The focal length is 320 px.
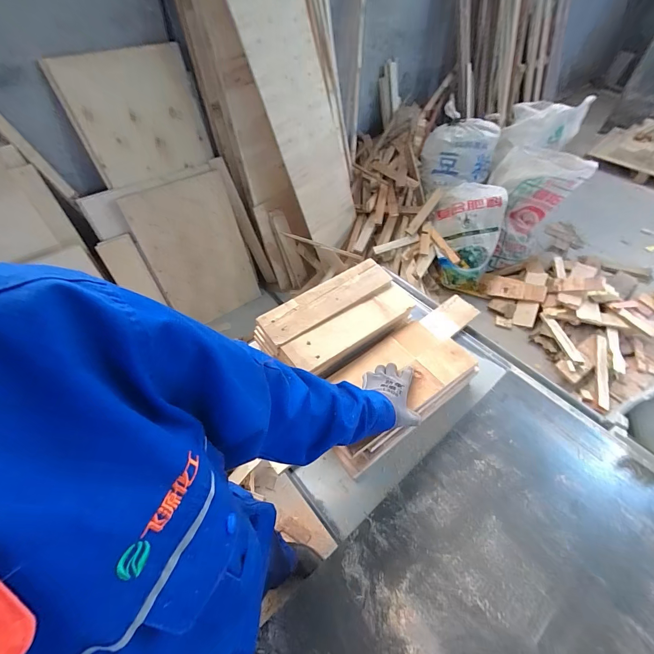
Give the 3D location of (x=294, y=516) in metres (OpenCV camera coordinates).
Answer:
(-0.132, 0.757, 1.295)

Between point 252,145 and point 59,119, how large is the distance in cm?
75.1

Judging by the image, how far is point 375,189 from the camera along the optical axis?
201.1cm

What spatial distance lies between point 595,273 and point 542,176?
26.49 inches

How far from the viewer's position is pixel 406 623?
52.0 cm

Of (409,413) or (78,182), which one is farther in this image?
(78,182)

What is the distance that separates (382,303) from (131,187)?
135.3 centimetres

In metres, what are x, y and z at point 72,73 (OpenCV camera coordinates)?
(-0.935, -0.931, 1.193)

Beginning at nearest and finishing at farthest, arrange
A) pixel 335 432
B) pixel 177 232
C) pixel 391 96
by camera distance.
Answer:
pixel 335 432 < pixel 177 232 < pixel 391 96

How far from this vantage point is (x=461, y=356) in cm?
72.3

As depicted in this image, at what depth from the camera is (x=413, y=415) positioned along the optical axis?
621 millimetres

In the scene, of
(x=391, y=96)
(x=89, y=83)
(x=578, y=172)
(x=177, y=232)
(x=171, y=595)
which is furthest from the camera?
(x=391, y=96)

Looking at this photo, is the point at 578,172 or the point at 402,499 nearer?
the point at 402,499

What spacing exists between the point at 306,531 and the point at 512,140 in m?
2.430

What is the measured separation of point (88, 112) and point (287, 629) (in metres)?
1.756

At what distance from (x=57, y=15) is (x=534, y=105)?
8.450 ft

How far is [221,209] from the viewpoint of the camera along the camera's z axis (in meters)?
1.732

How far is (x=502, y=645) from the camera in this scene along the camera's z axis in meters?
0.505

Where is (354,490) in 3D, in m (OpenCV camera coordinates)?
(0.056, 0.326, 0.648)

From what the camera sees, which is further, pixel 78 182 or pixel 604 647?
pixel 78 182

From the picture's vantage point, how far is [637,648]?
506mm

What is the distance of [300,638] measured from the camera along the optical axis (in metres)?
0.509

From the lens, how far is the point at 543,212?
2.014 metres
